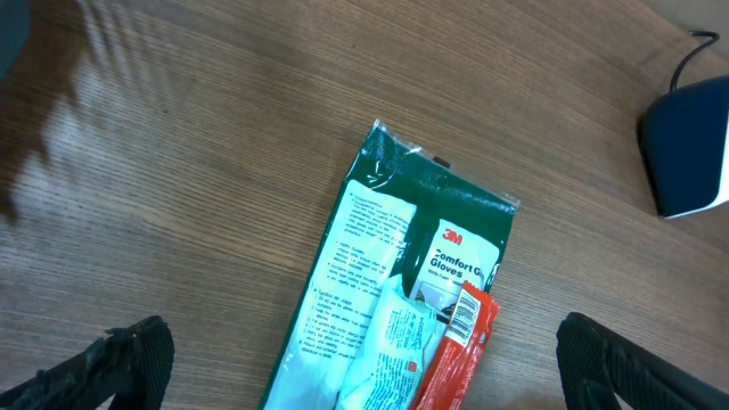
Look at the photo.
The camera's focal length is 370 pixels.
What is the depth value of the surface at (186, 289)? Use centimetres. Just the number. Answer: 22.1
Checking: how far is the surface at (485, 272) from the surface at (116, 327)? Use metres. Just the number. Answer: 0.242
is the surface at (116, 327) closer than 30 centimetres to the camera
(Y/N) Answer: Y.
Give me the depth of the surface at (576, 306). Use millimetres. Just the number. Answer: 318
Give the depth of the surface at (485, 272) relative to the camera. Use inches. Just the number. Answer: 10.9
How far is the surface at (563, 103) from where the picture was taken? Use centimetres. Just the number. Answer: 34.4
